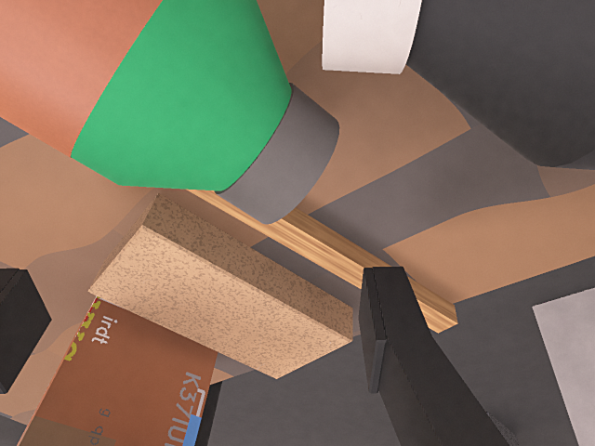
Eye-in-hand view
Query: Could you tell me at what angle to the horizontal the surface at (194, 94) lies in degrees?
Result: 44
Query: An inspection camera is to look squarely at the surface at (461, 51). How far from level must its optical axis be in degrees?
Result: 54
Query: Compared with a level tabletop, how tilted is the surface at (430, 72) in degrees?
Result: 56
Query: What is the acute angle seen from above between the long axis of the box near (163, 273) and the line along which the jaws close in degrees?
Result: 40
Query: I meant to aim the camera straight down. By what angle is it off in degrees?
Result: 45
